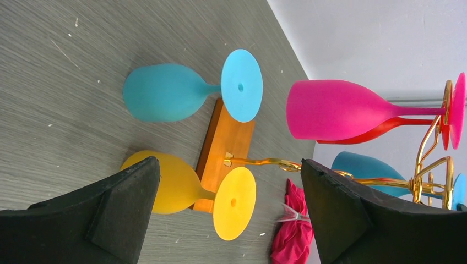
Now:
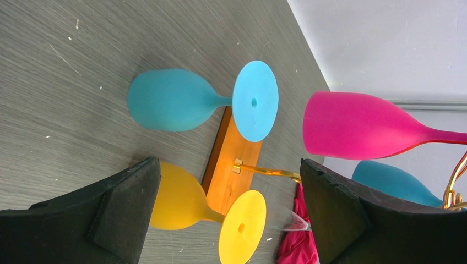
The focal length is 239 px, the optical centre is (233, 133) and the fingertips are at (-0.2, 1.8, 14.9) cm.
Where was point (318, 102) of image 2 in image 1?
[299, 88]
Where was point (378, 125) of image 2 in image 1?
[353, 106]
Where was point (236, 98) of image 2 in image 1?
[224, 83]
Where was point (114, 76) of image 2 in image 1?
[111, 71]
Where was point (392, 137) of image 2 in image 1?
[365, 116]
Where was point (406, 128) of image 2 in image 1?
[376, 107]
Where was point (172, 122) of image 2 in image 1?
[165, 112]
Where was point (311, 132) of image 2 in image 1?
[295, 115]
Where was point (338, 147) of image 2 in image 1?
[319, 129]
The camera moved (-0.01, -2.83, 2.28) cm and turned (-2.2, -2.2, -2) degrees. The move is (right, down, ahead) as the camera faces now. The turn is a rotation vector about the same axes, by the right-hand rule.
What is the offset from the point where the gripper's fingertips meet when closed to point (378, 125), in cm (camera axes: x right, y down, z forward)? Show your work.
In image 1: (353, 106)
Lens distortion: small
Corrected for the turn = (353, 106) rotated by (2.2, 2.2, 2) degrees = (366, 100)
Disparity in y = 100 - 125 = -25 px
Pixels from centre = 100 - 133 = -33 px
Depth = (focal length × move down - pixels from centre × move ahead) / disparity = (239 × (-2.83) - (-33) × 2.28) / (-25) = (-676.37 - (-75.24)) / (-25) = -601.13 / (-25) = 24.0 cm
Right of the camera ≈ 14.8 cm
Down from the camera ≈ -0.8 cm
Offset = (right, down, depth) - fingertips = (14.8, -0.8, 24.0) - (-0.2, 1.8, 14.9) = (15.0, -2.6, 9.1) cm
Would the fingertips close on that exact spot? no
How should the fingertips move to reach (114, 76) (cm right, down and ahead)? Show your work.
In image 1: (111, 71)
Lens distortion: small
Corrected for the turn = (111, 71) rotated by (2.2, 2.2, 2) degrees = (123, 58)
Disparity in y = 58 - 76 = -18 px
Pixels from centre = 58 - 133 = -75 px
Depth = (focal length × move down - pixels from centre × move ahead) / disparity = (239 × (-2.83) - (-75) × 2.28) / (-18) = (-676.37 - (-171)) / (-18) = -505.37 / (-18) = 28.1 cm
Right of the camera = (x - centre x) × depth / focal length = (114 - 233) × 28.1 / 239 = -14.0 cm
Down from the camera = (y - centre y) × depth / focal length = (76 - 133) × 28.1 / 239 = -6.7 cm
Offset = (right, down, depth) - fingertips = (-14.0, -6.7, 28.1) - (-0.2, 1.8, 14.9) = (-13.8, -8.5, 13.2) cm
Would the fingertips close on that exact spot? no
